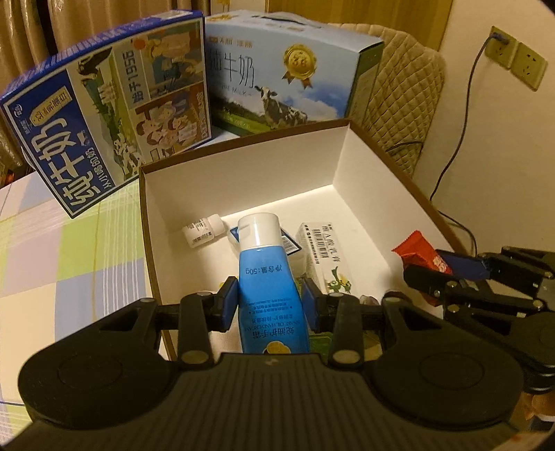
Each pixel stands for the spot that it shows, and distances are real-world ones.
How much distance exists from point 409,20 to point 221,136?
0.508m

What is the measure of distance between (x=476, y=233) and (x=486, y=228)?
1.68 inches

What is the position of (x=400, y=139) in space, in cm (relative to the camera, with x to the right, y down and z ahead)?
(34.3, -21.3, 60.6)

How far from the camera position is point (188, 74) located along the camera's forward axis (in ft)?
1.006

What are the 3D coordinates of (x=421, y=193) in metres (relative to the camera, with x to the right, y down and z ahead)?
(0.148, -0.026, 0.223)

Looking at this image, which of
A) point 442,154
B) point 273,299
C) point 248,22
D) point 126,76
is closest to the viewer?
point 273,299

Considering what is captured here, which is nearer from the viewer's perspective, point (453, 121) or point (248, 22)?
point (248, 22)

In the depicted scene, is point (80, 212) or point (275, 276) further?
point (80, 212)

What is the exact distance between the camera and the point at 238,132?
0.428m

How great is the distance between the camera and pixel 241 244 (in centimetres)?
16.0

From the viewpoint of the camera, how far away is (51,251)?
0.280 meters

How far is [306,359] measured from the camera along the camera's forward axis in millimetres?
60

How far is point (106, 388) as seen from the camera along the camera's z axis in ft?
0.136

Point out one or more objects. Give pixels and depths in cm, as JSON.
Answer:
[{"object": "white box", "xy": [239, 177], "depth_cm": 28.6}]

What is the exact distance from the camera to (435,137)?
61.3 cm

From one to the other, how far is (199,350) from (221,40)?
384 mm

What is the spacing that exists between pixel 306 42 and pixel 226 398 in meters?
0.324

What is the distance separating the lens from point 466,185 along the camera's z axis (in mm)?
566
